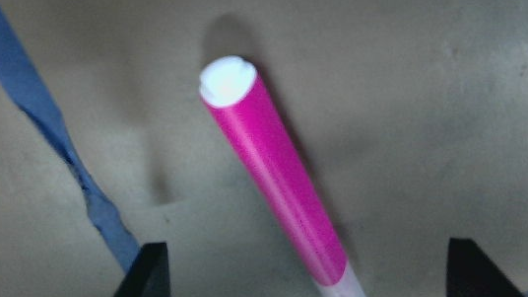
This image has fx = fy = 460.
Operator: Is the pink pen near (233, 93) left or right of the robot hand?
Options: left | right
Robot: left
